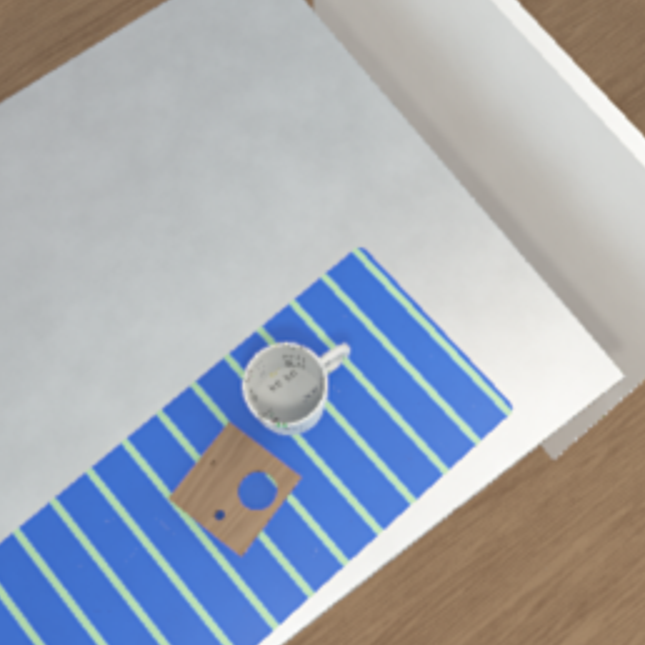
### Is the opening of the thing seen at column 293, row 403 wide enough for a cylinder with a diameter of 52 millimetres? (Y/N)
Y

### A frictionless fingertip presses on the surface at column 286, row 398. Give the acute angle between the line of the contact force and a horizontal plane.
~90 degrees

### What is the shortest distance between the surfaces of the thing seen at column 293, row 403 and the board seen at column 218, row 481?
~20 millimetres

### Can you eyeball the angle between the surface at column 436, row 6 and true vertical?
~0 degrees

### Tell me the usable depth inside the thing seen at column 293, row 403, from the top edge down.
~75 millimetres

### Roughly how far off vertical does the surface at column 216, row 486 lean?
~90 degrees

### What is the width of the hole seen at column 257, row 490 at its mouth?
~43 millimetres

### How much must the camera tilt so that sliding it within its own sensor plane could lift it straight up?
~73 degrees

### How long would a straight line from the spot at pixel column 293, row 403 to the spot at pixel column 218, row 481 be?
~117 millimetres

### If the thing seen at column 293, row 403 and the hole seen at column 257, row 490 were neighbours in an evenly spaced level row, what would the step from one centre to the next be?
~105 millimetres

